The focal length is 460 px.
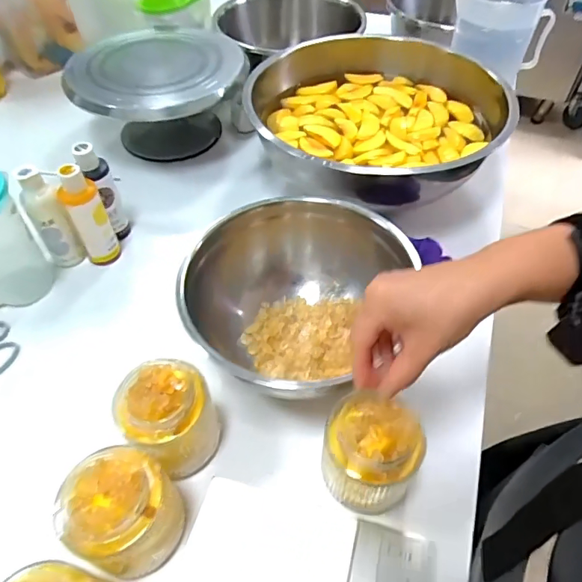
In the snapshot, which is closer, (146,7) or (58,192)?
(58,192)

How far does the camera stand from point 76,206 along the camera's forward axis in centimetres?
59.4

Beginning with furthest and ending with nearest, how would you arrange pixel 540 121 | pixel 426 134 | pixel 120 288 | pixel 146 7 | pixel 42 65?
pixel 540 121, pixel 42 65, pixel 146 7, pixel 426 134, pixel 120 288

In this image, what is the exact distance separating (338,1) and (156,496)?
1.050 meters

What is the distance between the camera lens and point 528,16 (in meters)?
0.780

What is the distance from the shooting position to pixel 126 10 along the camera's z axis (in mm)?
972

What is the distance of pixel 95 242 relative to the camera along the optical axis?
639mm

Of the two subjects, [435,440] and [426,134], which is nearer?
[435,440]

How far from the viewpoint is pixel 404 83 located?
0.809 meters

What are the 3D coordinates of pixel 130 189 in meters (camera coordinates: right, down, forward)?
(-0.263, -0.166, 0.760)

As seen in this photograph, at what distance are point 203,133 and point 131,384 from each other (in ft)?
2.032

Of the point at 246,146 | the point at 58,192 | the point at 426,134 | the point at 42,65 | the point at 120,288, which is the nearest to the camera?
the point at 58,192

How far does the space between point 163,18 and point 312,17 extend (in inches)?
13.45

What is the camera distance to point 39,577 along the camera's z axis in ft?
1.090

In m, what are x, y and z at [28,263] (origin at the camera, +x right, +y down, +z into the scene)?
(-0.366, -0.038, 0.645)

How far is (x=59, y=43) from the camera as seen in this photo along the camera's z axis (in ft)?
3.626

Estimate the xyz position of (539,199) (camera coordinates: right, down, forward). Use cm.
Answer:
(103.6, -38.2, 193.4)

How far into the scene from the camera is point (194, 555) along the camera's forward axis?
41.9 cm

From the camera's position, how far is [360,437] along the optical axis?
390 mm

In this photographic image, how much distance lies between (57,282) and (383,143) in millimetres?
510

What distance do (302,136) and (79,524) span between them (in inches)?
22.55

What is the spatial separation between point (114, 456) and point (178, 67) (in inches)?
25.96
